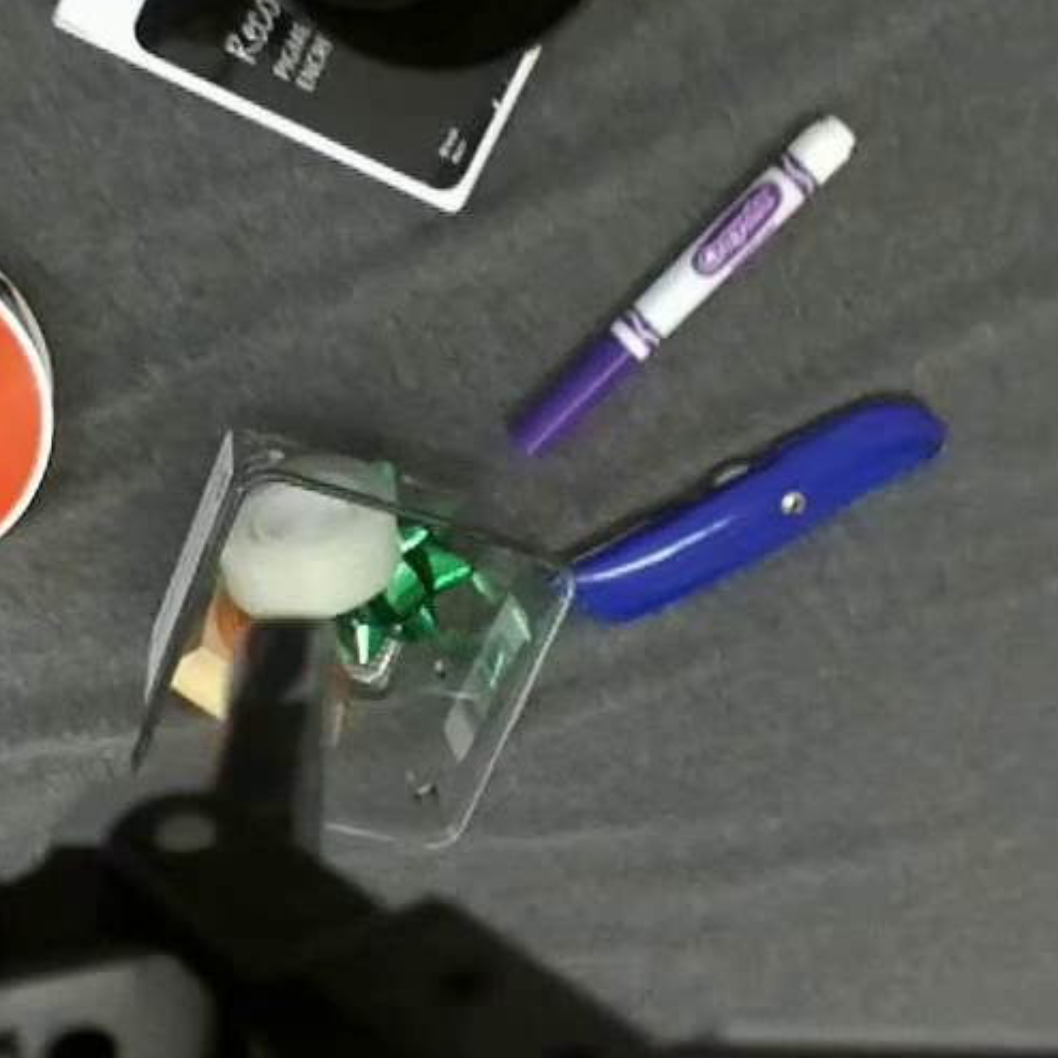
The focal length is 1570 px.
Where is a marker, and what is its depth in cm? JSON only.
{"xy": [821, 148], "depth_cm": 47.8}
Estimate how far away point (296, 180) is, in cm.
45.7
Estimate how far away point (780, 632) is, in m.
0.56
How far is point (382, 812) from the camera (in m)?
0.52
